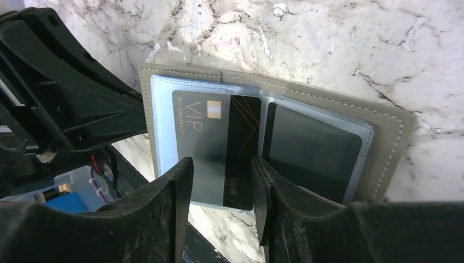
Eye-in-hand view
the dark credit card at (216, 118) left-right offset (m): 0.003 to the left
the black VIP card at (311, 150) left-right offset (m): 0.047 to the right
the black VIP card at (311, 150) depth from viewpoint (m): 0.124
estimated depth of the dark credit card at (216, 118) (m): 0.147
